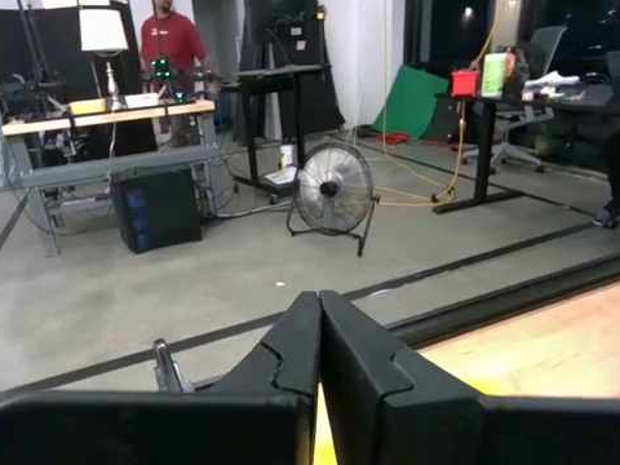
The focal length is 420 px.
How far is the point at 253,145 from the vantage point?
330.0 centimetres

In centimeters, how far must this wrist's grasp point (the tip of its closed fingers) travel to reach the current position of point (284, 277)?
204.6

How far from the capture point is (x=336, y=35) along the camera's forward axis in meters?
4.606

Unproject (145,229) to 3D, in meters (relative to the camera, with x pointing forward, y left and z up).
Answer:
(2.423, 0.986, 0.019)

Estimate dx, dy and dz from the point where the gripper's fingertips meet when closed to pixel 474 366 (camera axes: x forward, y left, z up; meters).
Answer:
(0.228, -0.128, -0.085)

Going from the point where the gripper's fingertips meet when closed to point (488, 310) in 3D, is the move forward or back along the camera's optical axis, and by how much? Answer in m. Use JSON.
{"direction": "forward", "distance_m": 0.281}

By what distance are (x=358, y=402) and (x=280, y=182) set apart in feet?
10.497

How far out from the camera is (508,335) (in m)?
0.372

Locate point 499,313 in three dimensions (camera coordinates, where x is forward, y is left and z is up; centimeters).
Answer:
(39.2, -17.1, -7.3)

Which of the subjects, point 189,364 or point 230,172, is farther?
point 230,172

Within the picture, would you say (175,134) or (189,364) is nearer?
(189,364)

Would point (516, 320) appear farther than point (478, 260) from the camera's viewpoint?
No

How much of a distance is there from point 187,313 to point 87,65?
221.0 cm

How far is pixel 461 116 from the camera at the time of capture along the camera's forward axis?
301.3 cm

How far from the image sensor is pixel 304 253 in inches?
93.14

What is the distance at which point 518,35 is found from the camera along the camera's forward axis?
3686mm

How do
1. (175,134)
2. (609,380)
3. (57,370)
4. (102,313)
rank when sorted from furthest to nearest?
(175,134) > (102,313) > (57,370) > (609,380)

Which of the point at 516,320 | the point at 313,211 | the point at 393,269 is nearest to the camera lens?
the point at 516,320

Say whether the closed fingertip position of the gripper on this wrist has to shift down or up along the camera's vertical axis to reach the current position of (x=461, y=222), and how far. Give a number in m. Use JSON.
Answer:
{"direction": "up", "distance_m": 0.079}

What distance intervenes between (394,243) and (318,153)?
0.672 meters

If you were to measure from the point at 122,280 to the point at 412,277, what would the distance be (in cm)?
151.2

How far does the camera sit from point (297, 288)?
2.026 metres

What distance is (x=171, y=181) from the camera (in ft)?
7.874

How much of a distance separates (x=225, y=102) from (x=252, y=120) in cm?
153.4

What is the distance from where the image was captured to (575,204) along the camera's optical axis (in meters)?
2.838

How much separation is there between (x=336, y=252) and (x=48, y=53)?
2.526 metres

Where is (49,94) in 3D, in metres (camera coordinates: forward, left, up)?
(2.290, 1.504, 0.796)
